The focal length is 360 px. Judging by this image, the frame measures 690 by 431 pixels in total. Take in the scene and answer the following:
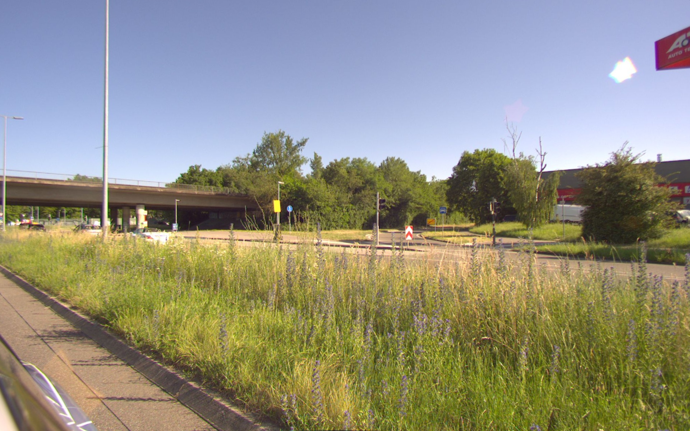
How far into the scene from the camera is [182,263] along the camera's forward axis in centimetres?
745

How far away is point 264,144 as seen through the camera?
199 feet

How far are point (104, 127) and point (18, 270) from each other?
17.8 feet

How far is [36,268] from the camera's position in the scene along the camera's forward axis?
30.9 ft

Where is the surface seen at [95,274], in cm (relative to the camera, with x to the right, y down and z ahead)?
(-485, 116, 713)

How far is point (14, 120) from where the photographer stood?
3051 centimetres

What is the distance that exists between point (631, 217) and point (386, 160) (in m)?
58.3

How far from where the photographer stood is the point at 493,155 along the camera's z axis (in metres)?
63.4

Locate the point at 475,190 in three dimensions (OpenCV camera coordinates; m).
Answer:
(23.18, -3.99, 61.26)

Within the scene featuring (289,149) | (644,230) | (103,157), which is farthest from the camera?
(289,149)

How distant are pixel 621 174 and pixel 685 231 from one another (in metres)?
5.44

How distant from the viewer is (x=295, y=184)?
6104 centimetres

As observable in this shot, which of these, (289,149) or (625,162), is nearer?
(625,162)

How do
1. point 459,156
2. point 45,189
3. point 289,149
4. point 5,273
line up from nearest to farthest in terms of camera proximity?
1. point 5,273
2. point 45,189
3. point 289,149
4. point 459,156

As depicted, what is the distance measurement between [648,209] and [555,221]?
1724 cm

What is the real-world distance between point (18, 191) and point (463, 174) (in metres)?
63.2

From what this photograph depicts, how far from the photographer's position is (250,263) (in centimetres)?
685

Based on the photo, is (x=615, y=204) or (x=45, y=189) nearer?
(x=615, y=204)

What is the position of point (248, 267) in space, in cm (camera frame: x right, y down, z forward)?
(-158, 89, 624)

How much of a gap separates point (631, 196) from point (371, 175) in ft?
174

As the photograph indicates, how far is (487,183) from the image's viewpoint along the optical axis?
50466 millimetres

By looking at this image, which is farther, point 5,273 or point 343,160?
point 343,160

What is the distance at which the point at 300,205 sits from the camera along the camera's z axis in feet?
196
